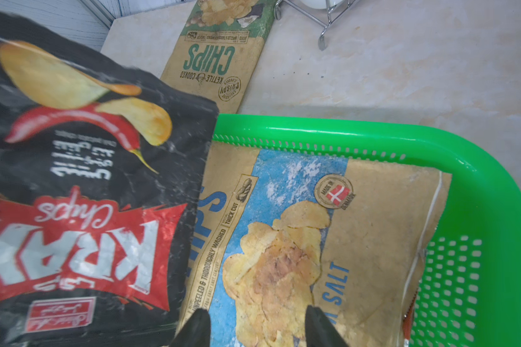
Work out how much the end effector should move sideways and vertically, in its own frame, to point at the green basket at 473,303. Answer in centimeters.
13.7 to the right, 3.3 down
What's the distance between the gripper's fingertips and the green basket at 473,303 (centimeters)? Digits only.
14.4
